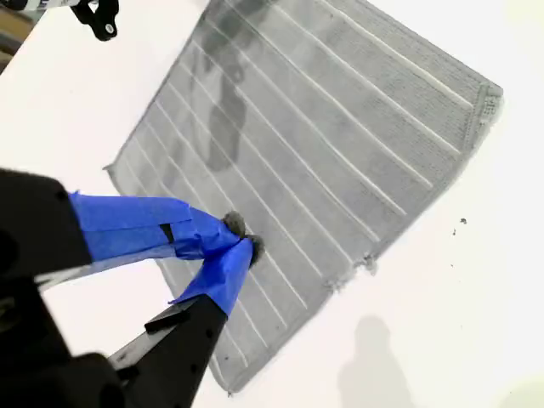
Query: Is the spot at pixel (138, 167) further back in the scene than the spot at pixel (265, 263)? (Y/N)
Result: Y.
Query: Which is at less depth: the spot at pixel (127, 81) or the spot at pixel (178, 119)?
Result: The spot at pixel (178, 119).
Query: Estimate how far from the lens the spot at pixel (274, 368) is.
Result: Approx. 9.8 in.
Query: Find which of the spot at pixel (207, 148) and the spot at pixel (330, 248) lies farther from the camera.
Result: The spot at pixel (207, 148).
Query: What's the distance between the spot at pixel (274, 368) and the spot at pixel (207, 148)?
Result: Approx. 6.7 in.
